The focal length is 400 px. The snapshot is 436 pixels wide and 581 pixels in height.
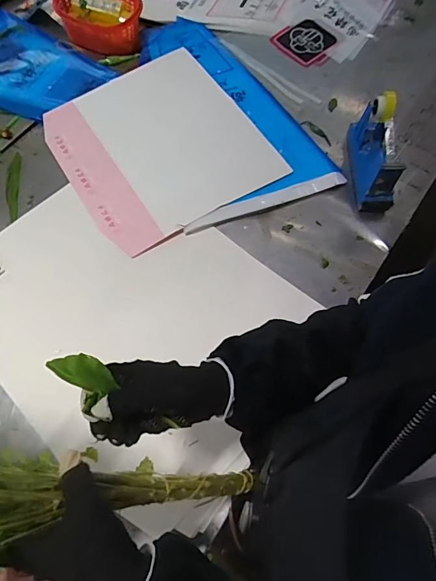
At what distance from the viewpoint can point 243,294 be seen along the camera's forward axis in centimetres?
74.9

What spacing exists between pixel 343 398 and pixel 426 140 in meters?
0.819

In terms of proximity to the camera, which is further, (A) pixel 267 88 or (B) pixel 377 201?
(A) pixel 267 88

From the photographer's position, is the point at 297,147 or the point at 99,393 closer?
the point at 99,393

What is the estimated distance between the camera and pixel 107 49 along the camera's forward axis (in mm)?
1007

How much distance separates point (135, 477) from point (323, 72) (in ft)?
3.280

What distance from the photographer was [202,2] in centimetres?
111.4

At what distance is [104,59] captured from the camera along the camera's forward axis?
1.006 meters

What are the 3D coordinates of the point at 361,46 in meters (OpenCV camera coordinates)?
(0.376, -0.641, 1.039)

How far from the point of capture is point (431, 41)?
107.9 cm

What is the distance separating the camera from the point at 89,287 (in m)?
0.736

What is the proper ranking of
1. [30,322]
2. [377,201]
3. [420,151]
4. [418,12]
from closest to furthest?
[30,322] < [377,201] < [420,151] < [418,12]

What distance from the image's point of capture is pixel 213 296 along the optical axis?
0.753 m

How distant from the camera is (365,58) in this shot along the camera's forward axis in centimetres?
102.2

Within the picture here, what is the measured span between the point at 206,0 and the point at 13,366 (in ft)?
3.566

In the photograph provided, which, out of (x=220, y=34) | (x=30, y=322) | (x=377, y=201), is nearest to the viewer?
(x=30, y=322)

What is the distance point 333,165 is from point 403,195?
6.39 inches

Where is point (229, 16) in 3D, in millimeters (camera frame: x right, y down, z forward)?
(31, -737, 1066)

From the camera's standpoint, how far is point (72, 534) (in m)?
0.326

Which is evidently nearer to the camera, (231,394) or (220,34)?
(231,394)

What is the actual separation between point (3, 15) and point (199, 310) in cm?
99.0

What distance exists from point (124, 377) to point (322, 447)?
190 millimetres

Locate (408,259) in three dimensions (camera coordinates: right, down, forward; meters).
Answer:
(0.954, -0.154, 1.981)
